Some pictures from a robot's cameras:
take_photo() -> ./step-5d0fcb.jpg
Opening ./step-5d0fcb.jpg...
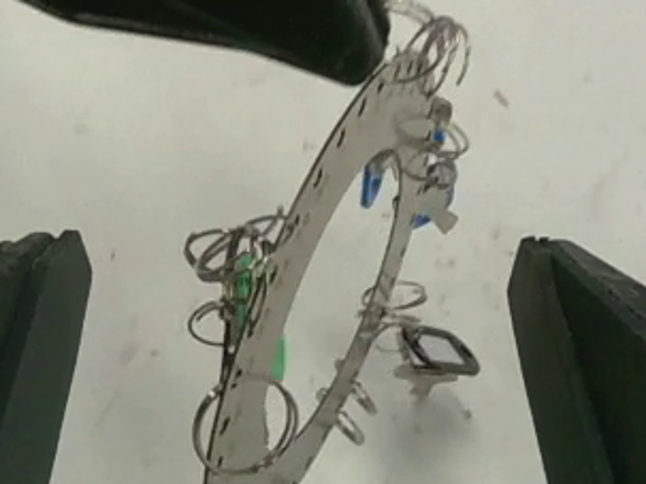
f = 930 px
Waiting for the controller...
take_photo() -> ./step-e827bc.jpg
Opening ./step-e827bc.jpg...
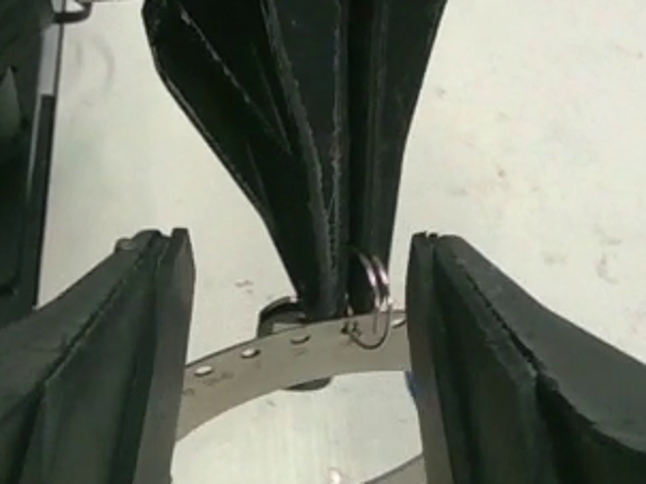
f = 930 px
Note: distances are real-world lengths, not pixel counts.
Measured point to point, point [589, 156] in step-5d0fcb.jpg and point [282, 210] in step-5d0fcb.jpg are 16 centimetres apart.
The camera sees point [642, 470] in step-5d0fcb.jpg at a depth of 10 centimetres.
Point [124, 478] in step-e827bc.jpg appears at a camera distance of 11 centimetres.
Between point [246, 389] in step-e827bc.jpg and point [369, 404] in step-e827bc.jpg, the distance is 29 centimetres.
